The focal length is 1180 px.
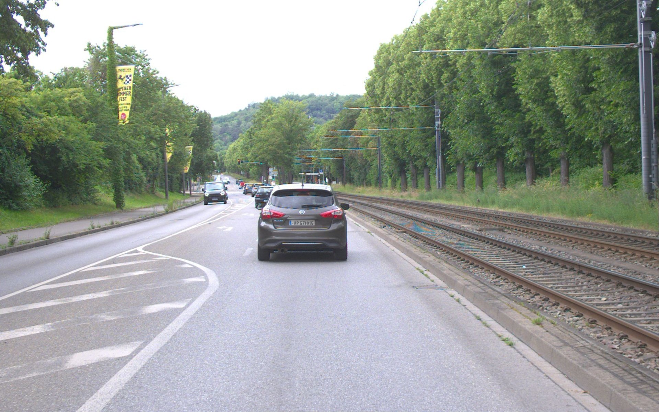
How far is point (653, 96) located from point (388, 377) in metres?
32.1

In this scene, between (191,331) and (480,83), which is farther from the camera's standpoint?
(480,83)

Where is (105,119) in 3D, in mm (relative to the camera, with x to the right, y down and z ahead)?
(-11947, -4415, 63361)

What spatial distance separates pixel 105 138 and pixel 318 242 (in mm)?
42890

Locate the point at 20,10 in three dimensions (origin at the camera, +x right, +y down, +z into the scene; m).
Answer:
(-7.96, -4.91, 30.48)

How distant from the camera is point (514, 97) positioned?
66.5 metres

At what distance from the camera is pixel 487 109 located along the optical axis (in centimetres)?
7383

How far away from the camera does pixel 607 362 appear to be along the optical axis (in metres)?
9.26

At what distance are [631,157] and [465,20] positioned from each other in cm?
2080

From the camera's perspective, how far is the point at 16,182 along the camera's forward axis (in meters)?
48.9

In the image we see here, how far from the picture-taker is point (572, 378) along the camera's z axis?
938 centimetres

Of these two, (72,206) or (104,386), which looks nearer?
(104,386)

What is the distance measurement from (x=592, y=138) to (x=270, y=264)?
38.1 m

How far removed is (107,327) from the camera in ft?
41.5

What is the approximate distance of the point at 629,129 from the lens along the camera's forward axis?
148 ft

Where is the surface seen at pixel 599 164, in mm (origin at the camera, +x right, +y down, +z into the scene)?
(13539, -1825, 58402)

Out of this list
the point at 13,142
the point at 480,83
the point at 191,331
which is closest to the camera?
the point at 191,331

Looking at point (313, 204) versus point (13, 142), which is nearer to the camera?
point (313, 204)

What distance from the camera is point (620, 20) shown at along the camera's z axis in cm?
4307

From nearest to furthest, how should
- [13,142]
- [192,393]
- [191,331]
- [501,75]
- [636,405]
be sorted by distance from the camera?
1. [636,405]
2. [192,393]
3. [191,331]
4. [13,142]
5. [501,75]

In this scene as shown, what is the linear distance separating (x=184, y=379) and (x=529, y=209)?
4470cm

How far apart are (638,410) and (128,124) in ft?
195

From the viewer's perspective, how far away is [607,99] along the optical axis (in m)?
48.6
